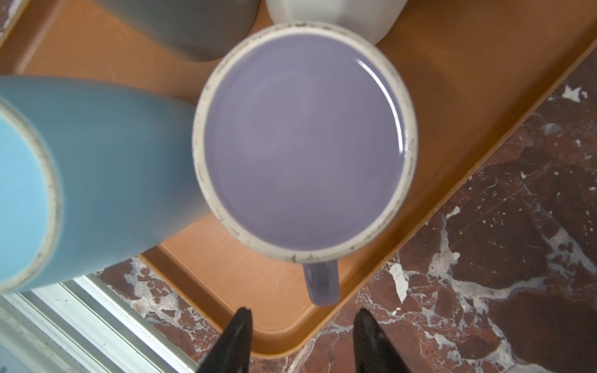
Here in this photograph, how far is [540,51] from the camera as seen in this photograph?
0.152m

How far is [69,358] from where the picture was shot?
0.204 m

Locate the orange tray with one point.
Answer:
[257,308]

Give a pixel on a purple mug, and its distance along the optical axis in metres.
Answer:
[303,143], 0.083 metres

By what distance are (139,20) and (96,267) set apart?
98mm

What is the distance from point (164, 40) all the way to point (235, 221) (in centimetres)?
10.7

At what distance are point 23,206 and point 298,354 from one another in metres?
0.184

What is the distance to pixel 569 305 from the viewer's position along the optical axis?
0.588ft

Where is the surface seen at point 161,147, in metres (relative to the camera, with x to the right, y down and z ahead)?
(-0.057, -0.015, 0.106)

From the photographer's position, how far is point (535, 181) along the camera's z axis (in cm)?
16.7

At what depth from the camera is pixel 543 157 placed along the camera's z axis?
16.5 centimetres

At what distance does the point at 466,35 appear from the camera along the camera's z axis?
0.501 feet

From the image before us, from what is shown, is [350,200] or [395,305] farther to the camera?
[395,305]

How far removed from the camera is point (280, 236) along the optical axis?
0.288 ft

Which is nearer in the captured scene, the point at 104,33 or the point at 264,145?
the point at 264,145

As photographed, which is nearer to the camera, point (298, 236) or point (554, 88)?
point (298, 236)

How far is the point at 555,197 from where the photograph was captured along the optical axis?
0.168 meters

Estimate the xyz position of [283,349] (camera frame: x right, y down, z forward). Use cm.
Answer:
(-1.1, 10.6, 18.2)

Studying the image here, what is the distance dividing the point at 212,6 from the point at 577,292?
11.17 inches
